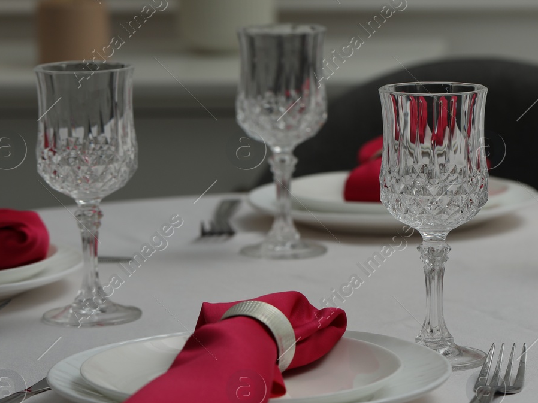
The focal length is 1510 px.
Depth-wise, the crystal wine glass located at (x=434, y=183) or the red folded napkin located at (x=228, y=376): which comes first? The red folded napkin.
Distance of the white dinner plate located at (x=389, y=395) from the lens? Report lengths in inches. Approx. 38 in.
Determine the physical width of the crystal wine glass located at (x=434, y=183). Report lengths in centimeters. Approx. 8 cm.
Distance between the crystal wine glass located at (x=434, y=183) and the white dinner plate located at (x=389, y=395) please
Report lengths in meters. Approx. 0.19 m.
